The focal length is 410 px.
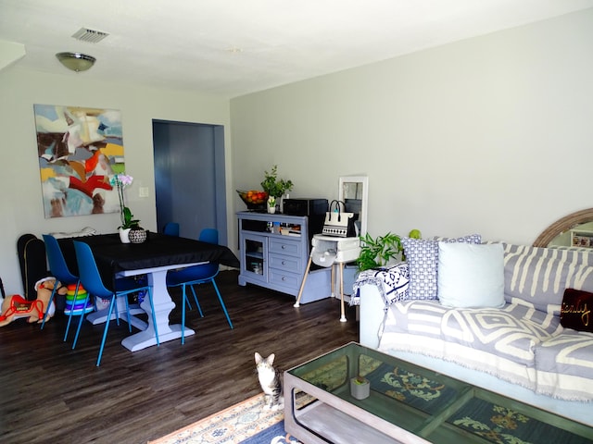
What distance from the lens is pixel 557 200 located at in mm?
2902

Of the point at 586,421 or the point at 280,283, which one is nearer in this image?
the point at 586,421

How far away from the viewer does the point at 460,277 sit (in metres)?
2.75

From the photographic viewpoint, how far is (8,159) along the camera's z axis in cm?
409

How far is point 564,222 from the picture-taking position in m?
2.86

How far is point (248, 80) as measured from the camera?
465cm

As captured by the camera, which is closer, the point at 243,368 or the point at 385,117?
the point at 243,368

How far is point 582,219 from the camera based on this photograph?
2785mm

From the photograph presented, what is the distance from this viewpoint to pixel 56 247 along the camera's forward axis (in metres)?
3.34

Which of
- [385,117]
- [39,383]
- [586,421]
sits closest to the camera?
[586,421]

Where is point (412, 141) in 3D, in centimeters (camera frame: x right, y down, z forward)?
(107, -74, 375)

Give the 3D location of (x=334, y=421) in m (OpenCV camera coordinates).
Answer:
(0.20, 1.02, 2.08)

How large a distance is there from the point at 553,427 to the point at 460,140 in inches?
93.1

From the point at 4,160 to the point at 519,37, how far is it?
4.73 metres

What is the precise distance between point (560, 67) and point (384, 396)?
254 centimetres

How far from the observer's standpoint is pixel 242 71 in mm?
4266

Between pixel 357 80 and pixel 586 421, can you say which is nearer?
pixel 586 421

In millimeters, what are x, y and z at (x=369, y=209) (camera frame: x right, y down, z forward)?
(743, -128, 4168)

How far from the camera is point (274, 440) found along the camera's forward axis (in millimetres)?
2092

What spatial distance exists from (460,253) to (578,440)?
55.0 inches

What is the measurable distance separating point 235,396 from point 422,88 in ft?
9.64

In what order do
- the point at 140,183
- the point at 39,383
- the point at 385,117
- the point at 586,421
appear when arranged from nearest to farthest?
the point at 586,421
the point at 39,383
the point at 385,117
the point at 140,183

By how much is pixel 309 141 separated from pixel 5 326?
355 centimetres
